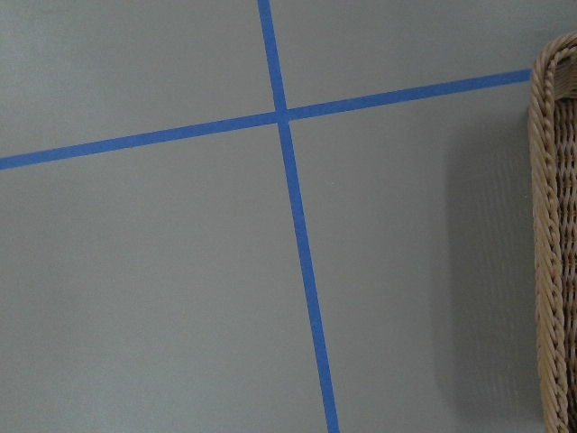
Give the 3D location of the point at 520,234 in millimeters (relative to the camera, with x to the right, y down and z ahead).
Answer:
(198, 14, 357)

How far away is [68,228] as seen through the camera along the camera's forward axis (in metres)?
0.365

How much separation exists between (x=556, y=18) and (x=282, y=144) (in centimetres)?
25.7

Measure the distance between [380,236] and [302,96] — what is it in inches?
5.44

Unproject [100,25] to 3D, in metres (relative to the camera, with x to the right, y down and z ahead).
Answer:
(-0.162, -0.167, 0.361)

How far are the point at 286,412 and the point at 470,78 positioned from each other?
1.076 feet

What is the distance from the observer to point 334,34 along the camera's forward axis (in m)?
0.357

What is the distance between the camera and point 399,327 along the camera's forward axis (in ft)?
1.185

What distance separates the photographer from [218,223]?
0.362 metres

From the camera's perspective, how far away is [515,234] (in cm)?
35.7

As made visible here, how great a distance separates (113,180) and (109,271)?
7.9 centimetres

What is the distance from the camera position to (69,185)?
14.33 inches

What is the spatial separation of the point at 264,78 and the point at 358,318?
0.222 m

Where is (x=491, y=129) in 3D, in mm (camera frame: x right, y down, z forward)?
(173, -76, 356)

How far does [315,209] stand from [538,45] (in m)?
0.235

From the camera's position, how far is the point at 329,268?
0.361 m

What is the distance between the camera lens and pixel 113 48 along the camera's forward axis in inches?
14.21

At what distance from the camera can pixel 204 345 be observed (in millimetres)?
365
